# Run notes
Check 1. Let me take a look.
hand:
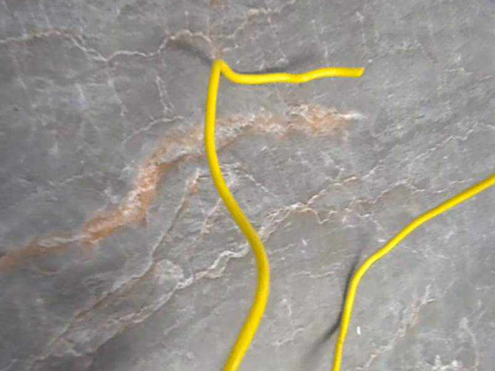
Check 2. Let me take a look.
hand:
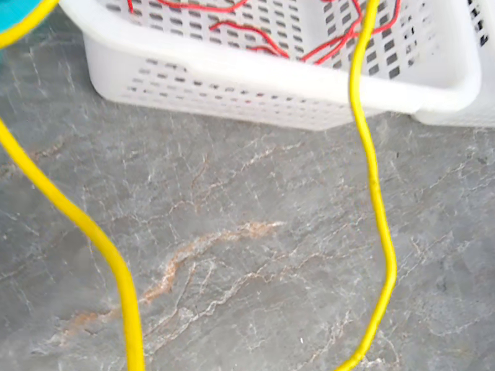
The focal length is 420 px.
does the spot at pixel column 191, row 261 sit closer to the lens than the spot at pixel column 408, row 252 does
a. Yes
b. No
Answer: a
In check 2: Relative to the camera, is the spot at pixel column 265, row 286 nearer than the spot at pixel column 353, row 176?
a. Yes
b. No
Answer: a
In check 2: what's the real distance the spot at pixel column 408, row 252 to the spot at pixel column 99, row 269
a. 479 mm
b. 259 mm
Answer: b
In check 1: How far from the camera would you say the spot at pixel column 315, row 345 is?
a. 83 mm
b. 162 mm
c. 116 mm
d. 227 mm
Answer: b
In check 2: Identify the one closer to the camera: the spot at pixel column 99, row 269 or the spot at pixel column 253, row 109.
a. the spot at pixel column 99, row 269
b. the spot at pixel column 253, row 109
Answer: a
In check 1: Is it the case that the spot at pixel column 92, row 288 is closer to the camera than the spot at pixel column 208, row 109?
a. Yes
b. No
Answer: a
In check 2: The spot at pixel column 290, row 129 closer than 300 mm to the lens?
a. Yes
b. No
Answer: b
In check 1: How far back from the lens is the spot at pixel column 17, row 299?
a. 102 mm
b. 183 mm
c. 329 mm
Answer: a
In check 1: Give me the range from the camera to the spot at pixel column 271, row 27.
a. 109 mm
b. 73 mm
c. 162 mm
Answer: c
